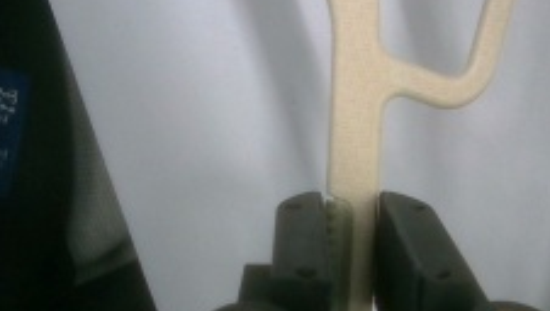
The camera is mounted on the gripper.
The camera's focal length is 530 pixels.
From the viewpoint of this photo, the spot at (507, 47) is 14.1 centimetres away.
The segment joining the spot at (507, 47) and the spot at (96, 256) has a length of 18.1 centimetres.
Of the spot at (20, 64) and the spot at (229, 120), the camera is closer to the spot at (229, 120).
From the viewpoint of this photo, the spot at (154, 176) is 14.9 centimetres away.
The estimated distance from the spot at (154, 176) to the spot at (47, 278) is 10.5 centimetres.
